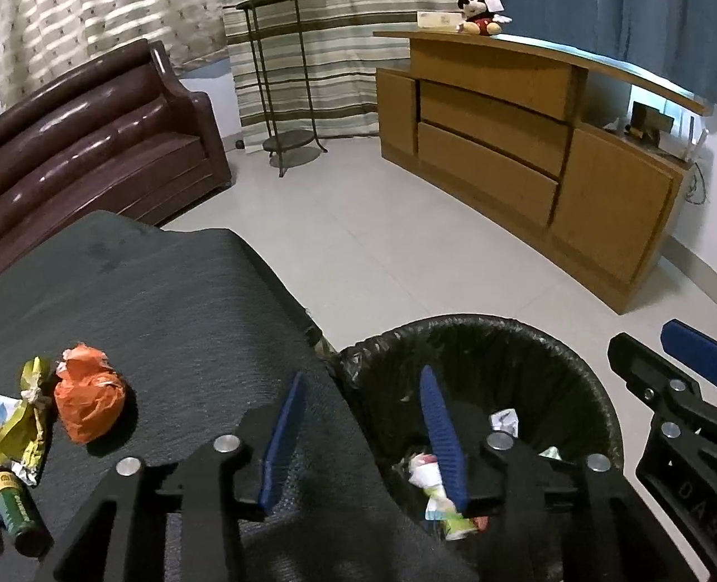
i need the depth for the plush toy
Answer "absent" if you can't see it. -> Depth: 84.0 centimetres.
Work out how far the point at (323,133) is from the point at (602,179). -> Roughly 149.6 centimetres.
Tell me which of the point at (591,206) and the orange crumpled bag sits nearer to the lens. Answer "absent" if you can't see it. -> The orange crumpled bag is the nearer one.
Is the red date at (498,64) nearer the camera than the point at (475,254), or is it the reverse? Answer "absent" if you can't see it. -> absent
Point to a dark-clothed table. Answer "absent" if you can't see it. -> (161,308)
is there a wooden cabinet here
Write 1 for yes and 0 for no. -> 1
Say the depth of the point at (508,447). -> 7.0 centimetres from the camera.
